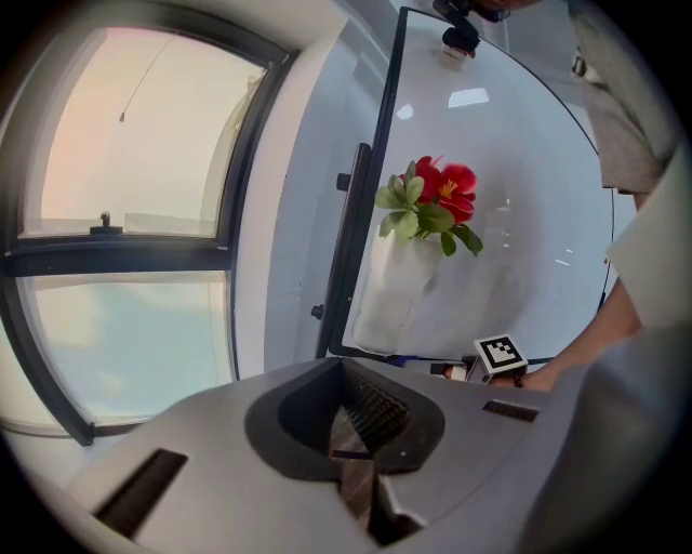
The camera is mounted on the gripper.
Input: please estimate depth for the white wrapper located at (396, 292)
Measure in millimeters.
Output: 175 mm
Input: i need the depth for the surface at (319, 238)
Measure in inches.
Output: 15.8 in
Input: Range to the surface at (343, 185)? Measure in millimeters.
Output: 214 mm
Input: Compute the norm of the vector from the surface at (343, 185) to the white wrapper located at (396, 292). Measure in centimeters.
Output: 16.3 cm
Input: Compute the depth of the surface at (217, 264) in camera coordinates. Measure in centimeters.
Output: 48.3 cm
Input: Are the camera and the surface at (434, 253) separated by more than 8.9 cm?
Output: Yes
